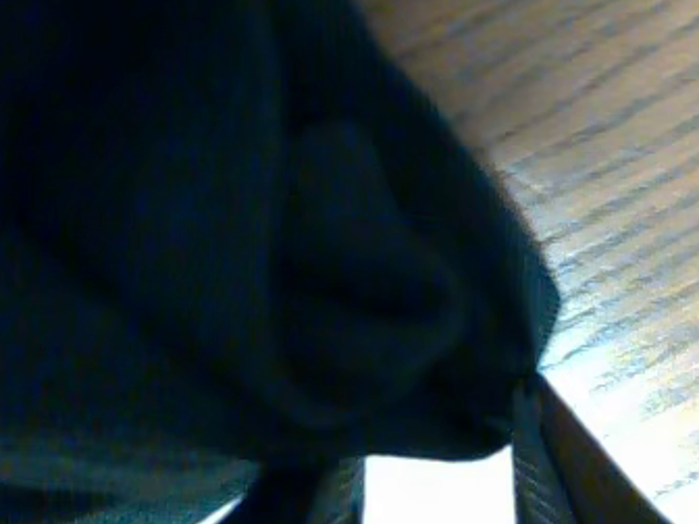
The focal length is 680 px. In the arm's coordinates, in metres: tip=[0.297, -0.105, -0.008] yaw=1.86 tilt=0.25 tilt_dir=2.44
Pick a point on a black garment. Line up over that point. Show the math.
Black garment: at (159, 269)
Spot straight below the gripper: (431, 431)
Offset right in the image ~ -0.033 m
Offset up in the image ~ 0.027 m
Image right, in the arm's axes = (cos(yaw), sin(yaw)) = (cos(1.86), sin(1.86)) = (-0.285, 0.958)
Image up, in the arm's axes = (-sin(yaw), cos(yaw)) = (-0.958, -0.285)
Move = offset right * image right + offset up * image up = -0.033 * (-0.285, 0.958) + 0.027 * (-0.958, -0.285) = (-0.016, -0.039) m
New position = tip + move = (0.297, -0.105) + (-0.016, -0.039) = (0.281, -0.144) m
Distance to move = sqrt((-0.016)**2 + (-0.039)**2) = 0.042 m
Lined up already (within 0.02 m)? 0.042 >= 0.02, so no
